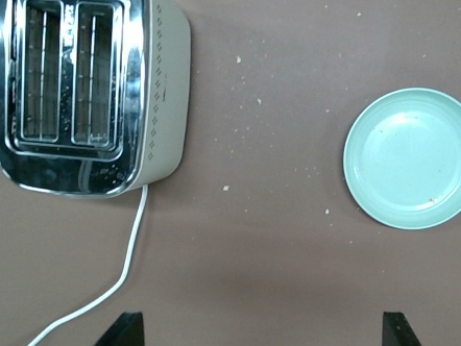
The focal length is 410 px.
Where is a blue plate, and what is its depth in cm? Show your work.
Location: (415, 152)
Edge pixels: (414, 88), (414, 228)
Apparent size = 228 − 88 = 140 px
Physical size ≈ 19.8 cm
Depth = focal length × physical size ÷ apparent size = 410 × 19.8 ÷ 140 = 58.0 cm
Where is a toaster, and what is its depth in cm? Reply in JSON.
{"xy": [91, 82], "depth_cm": 41.7}
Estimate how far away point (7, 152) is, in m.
0.401
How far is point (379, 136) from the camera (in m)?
0.572
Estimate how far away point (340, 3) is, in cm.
56.2
